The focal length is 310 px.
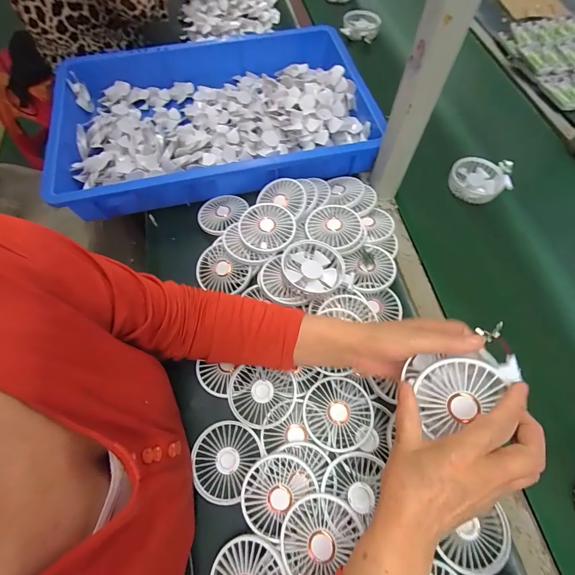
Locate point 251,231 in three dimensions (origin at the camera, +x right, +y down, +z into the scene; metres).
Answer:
(-0.056, -0.087, 0.490)

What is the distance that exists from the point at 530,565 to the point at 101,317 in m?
0.514

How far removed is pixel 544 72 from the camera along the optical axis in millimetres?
724

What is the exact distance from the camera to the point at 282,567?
0.324 m

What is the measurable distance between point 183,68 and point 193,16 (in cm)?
22.7

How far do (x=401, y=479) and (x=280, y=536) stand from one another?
175mm

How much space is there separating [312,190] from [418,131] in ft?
0.595

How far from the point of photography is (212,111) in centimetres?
65.5

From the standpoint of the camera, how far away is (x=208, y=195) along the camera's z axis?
0.566 meters

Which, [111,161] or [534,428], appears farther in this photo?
[111,161]

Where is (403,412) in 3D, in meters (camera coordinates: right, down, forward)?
(0.112, 0.120, 0.303)

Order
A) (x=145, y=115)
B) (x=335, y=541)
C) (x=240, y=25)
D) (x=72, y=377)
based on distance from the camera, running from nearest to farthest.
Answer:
1. (x=72, y=377)
2. (x=335, y=541)
3. (x=145, y=115)
4. (x=240, y=25)

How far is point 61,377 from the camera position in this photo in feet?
0.715

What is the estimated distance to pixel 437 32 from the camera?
358 mm

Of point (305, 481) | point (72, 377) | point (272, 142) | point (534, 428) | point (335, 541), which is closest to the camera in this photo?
point (72, 377)

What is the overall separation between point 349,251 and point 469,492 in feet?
1.064

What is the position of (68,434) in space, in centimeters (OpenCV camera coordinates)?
(-14.7, 9.9, 21.2)

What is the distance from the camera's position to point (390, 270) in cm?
48.1

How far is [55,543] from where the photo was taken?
18.8 centimetres

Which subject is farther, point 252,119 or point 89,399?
point 252,119

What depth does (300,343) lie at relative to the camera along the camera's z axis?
13.74 inches

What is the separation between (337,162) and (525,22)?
0.749 meters

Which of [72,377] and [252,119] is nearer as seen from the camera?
[72,377]
